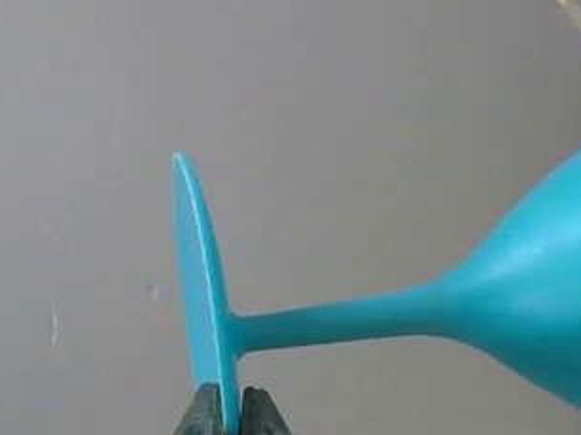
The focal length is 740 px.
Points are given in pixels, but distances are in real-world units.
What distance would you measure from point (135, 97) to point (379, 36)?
20.5 centimetres

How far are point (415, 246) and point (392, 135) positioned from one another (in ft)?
0.241

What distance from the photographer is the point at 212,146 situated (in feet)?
1.267

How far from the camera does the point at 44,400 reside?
0.953 ft

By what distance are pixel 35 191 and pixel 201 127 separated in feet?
0.334

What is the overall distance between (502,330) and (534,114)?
0.510 metres

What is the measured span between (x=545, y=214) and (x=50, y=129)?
0.236 meters

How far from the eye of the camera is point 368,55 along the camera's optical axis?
0.493m

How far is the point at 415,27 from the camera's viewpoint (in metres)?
0.537

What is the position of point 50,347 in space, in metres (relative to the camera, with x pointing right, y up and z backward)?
(-0.100, -0.054, -0.298)

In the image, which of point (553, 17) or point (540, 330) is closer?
point (540, 330)

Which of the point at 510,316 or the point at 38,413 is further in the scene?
the point at 38,413

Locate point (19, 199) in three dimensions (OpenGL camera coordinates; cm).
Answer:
(-11.3, 0.7, -30.6)

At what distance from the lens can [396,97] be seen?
50.3cm

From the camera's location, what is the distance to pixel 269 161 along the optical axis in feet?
1.350

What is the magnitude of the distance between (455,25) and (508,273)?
45.7 centimetres

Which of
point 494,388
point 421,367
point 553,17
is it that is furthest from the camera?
point 553,17

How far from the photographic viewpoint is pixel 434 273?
48.6 cm

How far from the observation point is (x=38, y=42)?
0.332 metres

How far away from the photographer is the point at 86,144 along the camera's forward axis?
1.098 feet

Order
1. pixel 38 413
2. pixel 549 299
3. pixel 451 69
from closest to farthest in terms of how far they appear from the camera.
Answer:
pixel 549 299
pixel 38 413
pixel 451 69

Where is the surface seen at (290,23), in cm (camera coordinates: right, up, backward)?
(-0.1, 11.2, -45.0)
